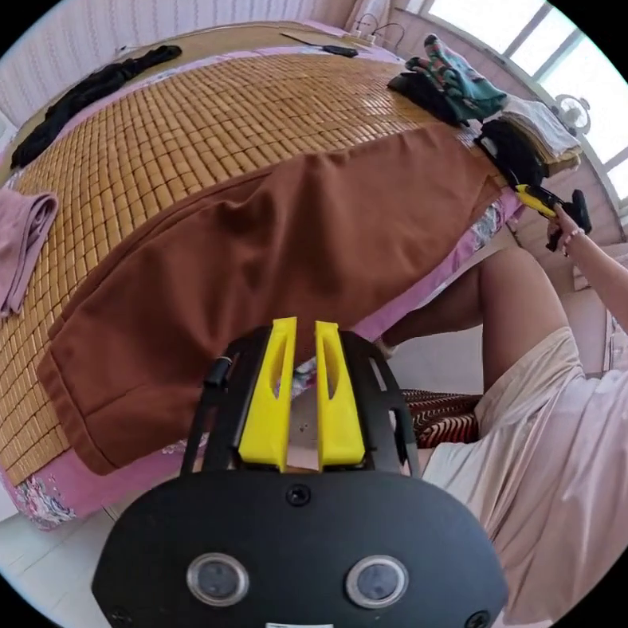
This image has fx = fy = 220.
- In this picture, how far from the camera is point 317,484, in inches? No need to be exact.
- Approx. 2 inches
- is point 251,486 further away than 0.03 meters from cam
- Yes
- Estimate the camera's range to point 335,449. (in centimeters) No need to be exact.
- Approx. 6 centimeters
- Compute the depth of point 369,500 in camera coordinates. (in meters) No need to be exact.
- Approx. 0.04 meters
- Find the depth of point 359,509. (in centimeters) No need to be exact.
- Approx. 4 centimeters
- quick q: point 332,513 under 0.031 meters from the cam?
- No
